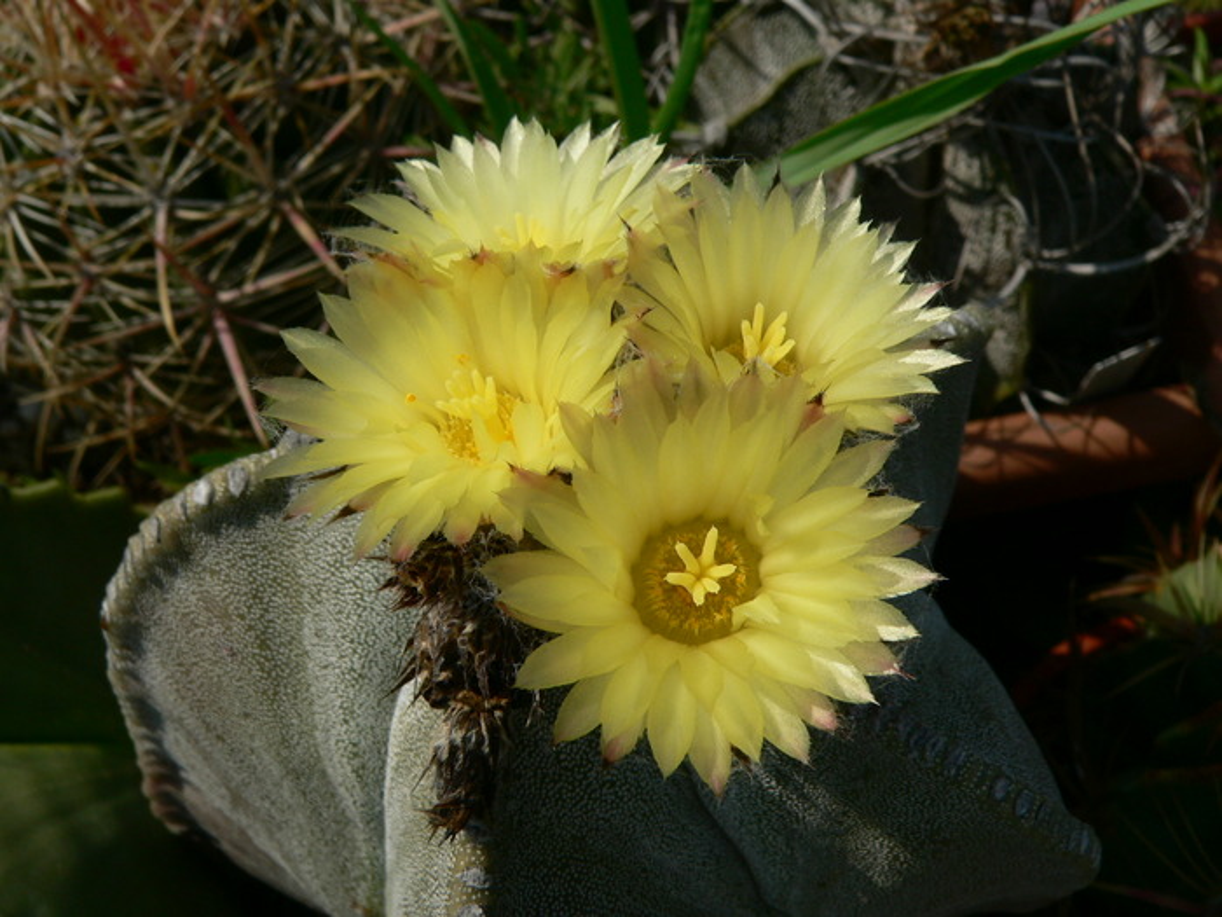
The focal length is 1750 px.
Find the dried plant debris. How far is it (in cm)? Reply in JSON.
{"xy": [463, 666], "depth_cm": 24.2}
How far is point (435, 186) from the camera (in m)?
0.251
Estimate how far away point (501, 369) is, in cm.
23.6
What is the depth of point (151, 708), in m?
0.347
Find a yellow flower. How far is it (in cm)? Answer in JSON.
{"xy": [711, 572], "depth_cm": 23.2}
